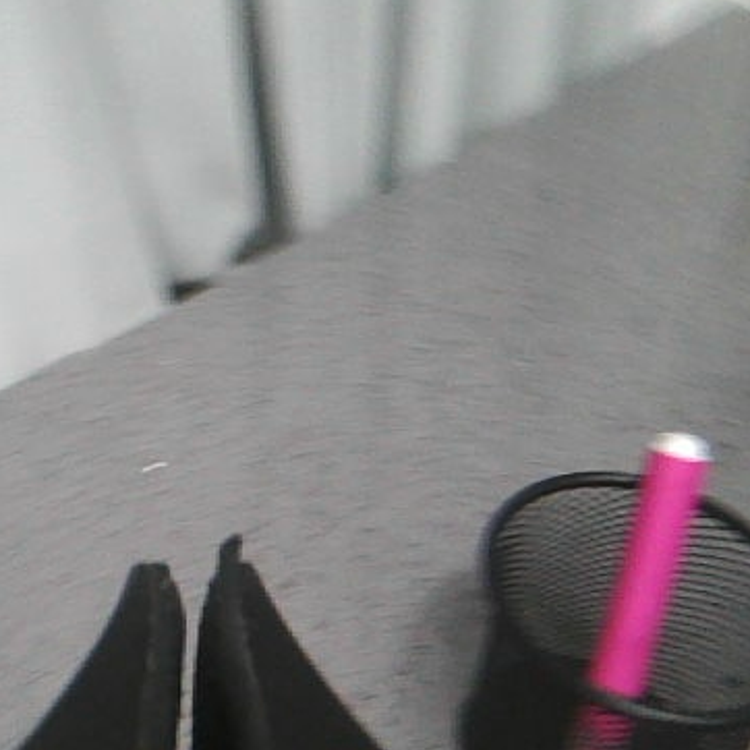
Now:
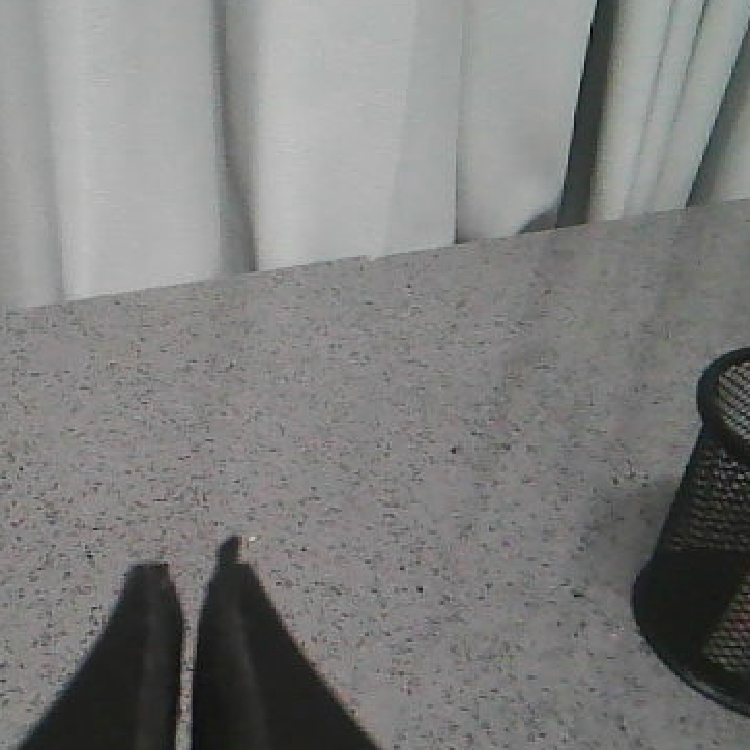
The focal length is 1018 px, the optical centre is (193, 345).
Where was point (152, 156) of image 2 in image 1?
out of view
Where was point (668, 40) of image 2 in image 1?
[328, 44]
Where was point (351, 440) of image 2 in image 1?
hidden
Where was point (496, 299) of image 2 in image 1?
[227, 374]
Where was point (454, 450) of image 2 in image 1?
hidden
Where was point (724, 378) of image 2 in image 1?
[502, 547]
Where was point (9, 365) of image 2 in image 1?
out of view
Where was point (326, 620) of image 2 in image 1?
out of view
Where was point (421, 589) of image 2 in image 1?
out of view
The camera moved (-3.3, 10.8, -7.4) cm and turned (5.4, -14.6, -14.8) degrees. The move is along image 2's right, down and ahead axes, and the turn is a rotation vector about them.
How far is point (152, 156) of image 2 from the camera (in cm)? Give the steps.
In image 1: out of view, so can't triangulate
Depth by eye ≈ 52.4 cm
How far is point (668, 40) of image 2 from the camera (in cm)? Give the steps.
In image 1: (328, 44)
Lens distortion: small
Without the rotation = (328, 44) rotated by (-5.4, 14.6, 14.8) degrees = (665, 207)
Disparity in y = 207 - 40 = 167 px
Pixels from centre = 207 - 345 = -138 px
Depth = (focal length * move down - pixels from centre * move ahead) / disparity = (1018 * 10.8 - (-138) * (-7.4)) / 167 = (10994.4 - 1021.2) / 167 = 9973.2 / 167 = 59.7 cm
